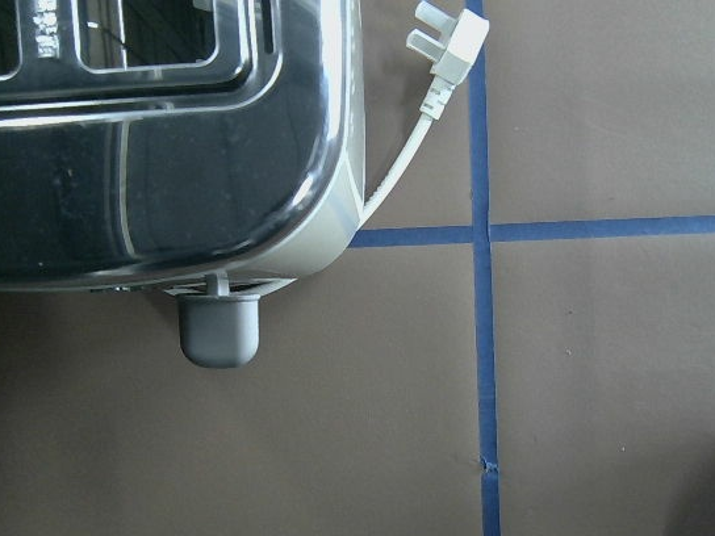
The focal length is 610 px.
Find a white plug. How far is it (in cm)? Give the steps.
Location: (454, 53)
Endpoints: (408, 46), (468, 71)
Span in the image = √((468 − 408)² + (71 − 46)²) = 65 px
Real span ≈ 3.4 cm
Depth = focal length × real span / span in the image = 610 × 3.4 / 65 = 31.9 cm
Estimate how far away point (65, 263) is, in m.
0.163
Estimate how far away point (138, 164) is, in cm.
16.1
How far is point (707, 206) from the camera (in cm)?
34.6
